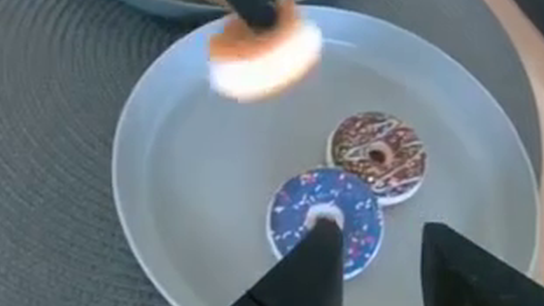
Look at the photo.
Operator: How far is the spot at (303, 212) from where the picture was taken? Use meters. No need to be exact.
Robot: It's 0.24 meters away.
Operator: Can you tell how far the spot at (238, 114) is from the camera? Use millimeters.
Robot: Maybe 285 millimeters.
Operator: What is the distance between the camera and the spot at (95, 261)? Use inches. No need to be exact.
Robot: Maybe 9 inches.
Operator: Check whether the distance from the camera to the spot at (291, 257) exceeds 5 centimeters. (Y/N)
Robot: Y
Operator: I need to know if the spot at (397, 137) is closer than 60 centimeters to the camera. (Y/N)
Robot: Y
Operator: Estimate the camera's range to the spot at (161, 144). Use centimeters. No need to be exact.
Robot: Looks like 27 centimeters.
